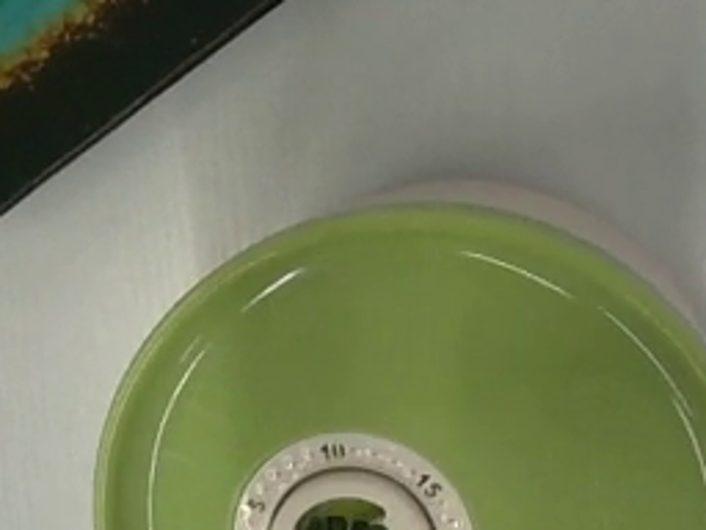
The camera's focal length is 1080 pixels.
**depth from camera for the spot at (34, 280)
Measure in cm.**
approximately 26.3 centimetres

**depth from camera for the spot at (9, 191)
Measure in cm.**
approximately 23.2 centimetres

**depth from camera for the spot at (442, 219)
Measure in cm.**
approximately 17.0 centimetres

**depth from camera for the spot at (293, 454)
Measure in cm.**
approximately 17.8 centimetres

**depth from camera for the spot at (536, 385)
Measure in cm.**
approximately 16.9 centimetres

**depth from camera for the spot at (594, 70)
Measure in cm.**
approximately 22.9 centimetres

